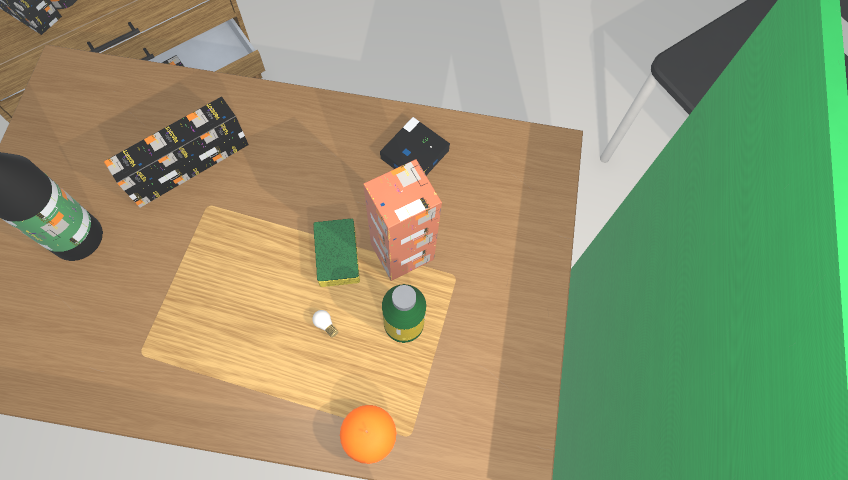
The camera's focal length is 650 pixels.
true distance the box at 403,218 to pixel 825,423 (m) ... 0.459
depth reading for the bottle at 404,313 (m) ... 0.816
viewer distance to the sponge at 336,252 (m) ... 0.931
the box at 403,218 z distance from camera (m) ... 0.762
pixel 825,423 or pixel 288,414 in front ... pixel 825,423
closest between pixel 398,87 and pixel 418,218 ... pixel 418,218
